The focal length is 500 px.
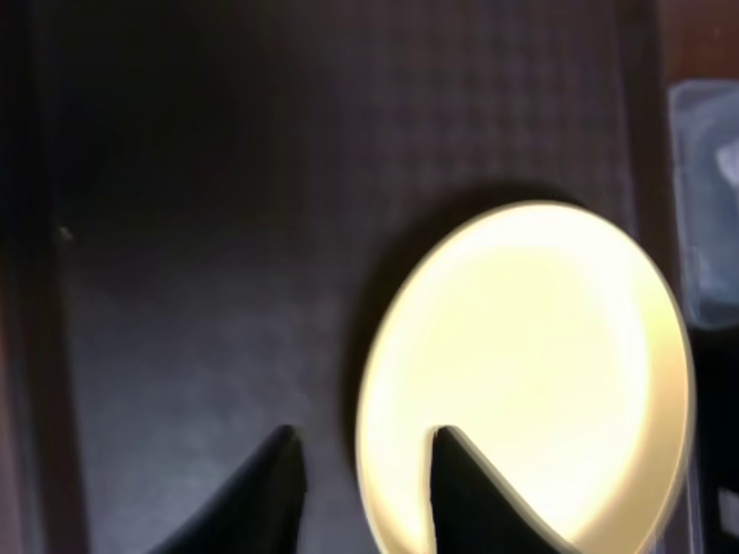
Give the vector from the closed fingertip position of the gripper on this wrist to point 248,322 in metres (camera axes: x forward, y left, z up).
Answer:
(0.090, 0.042, 0.017)

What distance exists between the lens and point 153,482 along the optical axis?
17.1cm

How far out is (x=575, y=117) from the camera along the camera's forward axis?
0.252 metres

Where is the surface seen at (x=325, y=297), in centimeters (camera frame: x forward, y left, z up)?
(19.8, 1.7, -0.8)

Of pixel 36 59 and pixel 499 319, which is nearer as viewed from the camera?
pixel 36 59

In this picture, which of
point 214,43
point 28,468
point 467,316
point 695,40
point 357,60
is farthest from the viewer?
point 695,40

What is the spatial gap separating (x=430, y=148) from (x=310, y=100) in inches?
2.20

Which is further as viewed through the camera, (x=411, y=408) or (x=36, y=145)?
(x=411, y=408)

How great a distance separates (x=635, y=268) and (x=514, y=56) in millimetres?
121

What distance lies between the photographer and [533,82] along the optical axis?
0.241m

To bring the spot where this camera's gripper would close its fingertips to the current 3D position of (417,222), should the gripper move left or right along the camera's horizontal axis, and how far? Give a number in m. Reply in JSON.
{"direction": "right", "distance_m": 0.024}

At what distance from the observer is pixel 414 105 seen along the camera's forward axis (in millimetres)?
215

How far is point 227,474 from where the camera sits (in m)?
0.181

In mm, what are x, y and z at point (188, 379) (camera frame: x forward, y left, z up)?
(176, 64, -36)

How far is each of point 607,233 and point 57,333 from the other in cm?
24.1

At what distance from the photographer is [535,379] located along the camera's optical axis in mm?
241

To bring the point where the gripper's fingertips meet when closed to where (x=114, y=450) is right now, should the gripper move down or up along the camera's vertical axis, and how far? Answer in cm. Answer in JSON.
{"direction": "down", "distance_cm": 2.5}

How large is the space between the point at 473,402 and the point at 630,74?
19.3 cm

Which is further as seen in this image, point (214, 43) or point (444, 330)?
point (444, 330)

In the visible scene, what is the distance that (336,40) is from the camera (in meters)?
0.199

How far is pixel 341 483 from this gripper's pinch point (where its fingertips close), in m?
0.116

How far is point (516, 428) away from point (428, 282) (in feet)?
0.279

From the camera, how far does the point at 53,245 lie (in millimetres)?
159

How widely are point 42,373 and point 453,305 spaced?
157 mm

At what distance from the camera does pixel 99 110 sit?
0.539 feet

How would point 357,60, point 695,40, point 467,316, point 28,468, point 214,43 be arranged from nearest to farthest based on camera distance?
point 28,468 → point 214,43 → point 357,60 → point 467,316 → point 695,40

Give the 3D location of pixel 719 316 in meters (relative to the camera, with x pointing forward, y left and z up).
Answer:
(0.295, -0.206, -0.023)
